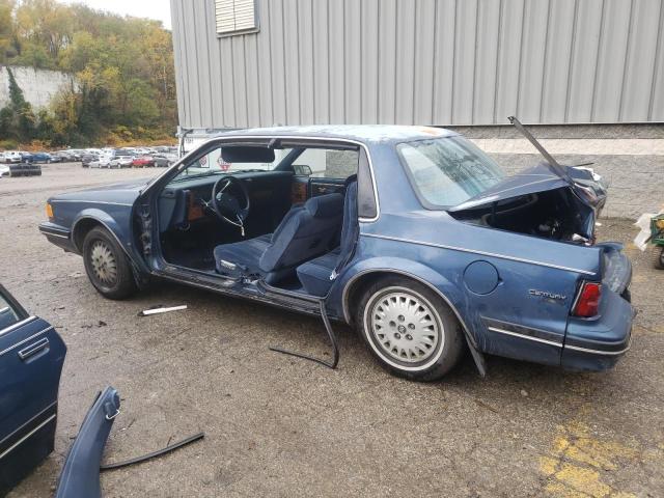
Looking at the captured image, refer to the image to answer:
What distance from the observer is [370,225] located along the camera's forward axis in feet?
10.5

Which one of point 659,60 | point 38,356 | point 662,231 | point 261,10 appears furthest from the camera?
point 261,10

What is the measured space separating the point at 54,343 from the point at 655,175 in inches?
315

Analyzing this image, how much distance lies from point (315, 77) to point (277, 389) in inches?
312

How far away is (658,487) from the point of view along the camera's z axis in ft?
7.54

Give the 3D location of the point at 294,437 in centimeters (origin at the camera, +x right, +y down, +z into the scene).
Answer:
(-20, 99, 273)

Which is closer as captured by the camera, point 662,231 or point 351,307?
point 351,307

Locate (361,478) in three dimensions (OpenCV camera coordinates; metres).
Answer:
(0.14, 1.07, 2.41)

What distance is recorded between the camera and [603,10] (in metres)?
7.31

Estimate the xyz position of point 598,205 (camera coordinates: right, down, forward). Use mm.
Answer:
(1581, -256, 3068)

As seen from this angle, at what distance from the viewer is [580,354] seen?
2627 millimetres

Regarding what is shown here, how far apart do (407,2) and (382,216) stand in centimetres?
691

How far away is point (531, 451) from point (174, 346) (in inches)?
99.2

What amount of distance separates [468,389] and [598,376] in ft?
2.85

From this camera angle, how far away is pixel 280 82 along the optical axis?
34.0 feet

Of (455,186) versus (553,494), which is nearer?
(553,494)

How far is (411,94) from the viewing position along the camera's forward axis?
9.05m

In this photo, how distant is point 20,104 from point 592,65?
70.7 meters

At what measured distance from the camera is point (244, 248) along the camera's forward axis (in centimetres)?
423

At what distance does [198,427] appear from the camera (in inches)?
111

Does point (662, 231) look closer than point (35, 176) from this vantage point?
Yes

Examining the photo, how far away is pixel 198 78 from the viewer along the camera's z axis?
37.3 feet

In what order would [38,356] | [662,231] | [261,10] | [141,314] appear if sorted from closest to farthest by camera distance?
[38,356], [141,314], [662,231], [261,10]
